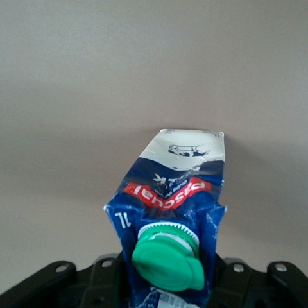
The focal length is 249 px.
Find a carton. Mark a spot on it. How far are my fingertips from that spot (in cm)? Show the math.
Where the fingertips would meet: pixel (171, 245), depth ≈ 16.4 cm
Carton: pixel (174, 204), depth ≈ 14.4 cm
Ahead = object depth - fingertip depth = 14.4 - 16.4 = -2.0 cm
Right of the fingertips ≈ 0.3 cm
Down from the fingertips ≈ -3.1 cm
Distance = √(ahead² + right² + down²) = √((-2.0)² + 0.3² + (-3.1)²) = 3.7 cm
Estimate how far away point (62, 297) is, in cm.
9.6
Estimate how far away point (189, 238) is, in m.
0.12
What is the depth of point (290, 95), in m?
0.30
